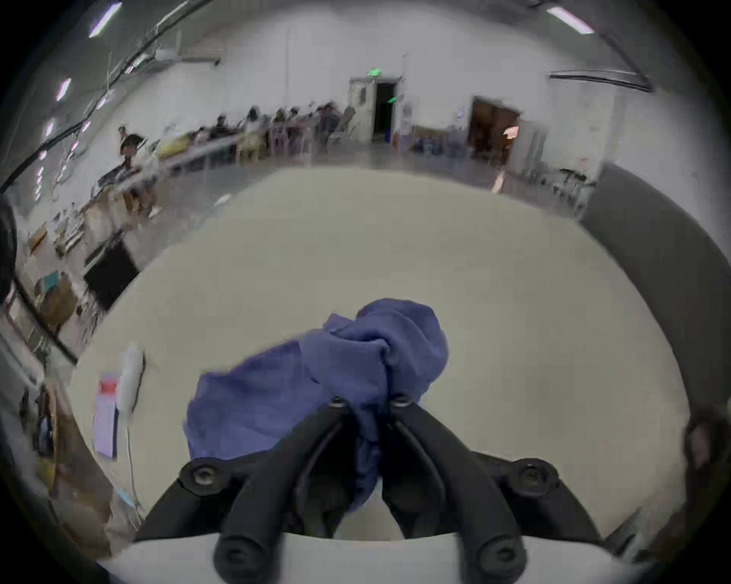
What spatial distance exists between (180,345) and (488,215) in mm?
1017

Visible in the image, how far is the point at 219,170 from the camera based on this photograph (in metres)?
3.665

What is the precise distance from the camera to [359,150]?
4670 mm

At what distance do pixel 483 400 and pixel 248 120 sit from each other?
560.0 centimetres

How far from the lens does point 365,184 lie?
2.903 ft

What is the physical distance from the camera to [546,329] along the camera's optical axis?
350 mm

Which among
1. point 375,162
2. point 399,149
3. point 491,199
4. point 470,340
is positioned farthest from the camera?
point 399,149

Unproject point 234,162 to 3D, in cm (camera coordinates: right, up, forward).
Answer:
(-325.8, 324.2, 418.3)

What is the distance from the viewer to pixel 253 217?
2.073 feet

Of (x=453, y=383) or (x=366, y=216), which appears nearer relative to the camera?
(x=453, y=383)

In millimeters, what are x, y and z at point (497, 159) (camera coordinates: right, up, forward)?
(4396, 4436, 5547)

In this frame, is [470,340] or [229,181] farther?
[229,181]

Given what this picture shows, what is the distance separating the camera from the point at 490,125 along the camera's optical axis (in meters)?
4.823

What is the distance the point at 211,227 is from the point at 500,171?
6.948 metres

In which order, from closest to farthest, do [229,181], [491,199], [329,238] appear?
[329,238] → [491,199] → [229,181]

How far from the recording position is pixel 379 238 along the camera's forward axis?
0.550 metres

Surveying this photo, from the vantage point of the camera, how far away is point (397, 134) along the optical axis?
518.8cm

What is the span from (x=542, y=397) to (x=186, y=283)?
753mm

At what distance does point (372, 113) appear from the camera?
5005 millimetres

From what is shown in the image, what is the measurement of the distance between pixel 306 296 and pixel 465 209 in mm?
697

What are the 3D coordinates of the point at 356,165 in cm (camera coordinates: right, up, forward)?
(-15.1, 214.8, 331.0)

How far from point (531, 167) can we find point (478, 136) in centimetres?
207.4
